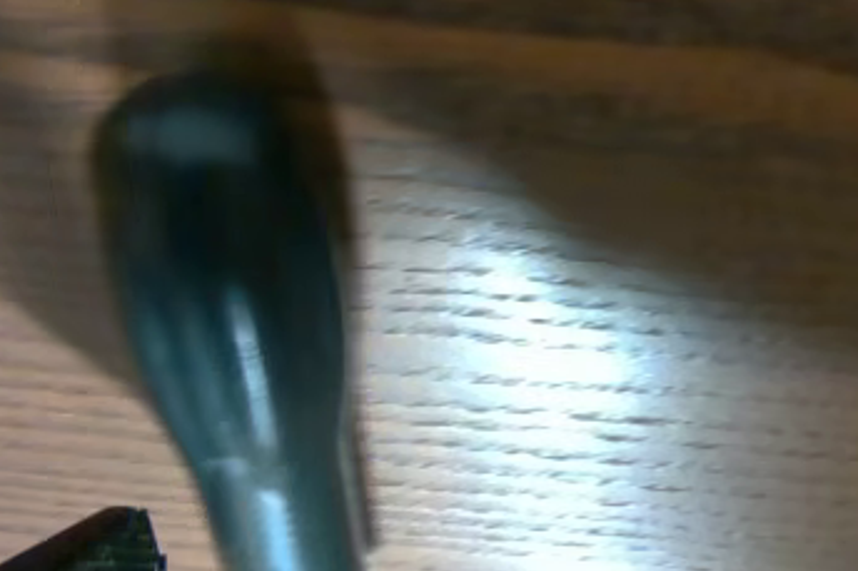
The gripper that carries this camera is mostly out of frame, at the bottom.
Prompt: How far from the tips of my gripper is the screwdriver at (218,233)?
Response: 5.1 cm

